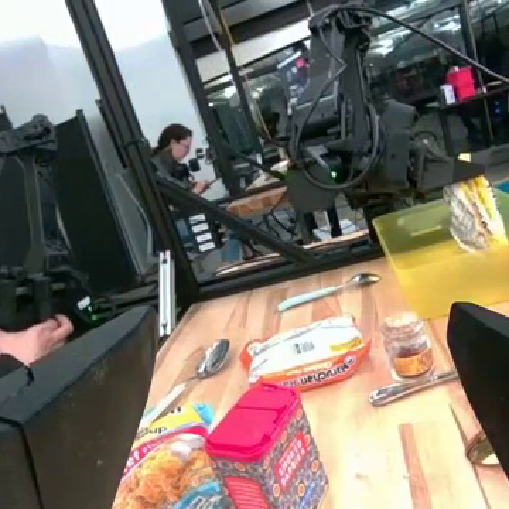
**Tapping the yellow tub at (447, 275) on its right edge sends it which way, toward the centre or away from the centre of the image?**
toward the centre

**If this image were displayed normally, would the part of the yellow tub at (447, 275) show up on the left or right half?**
right

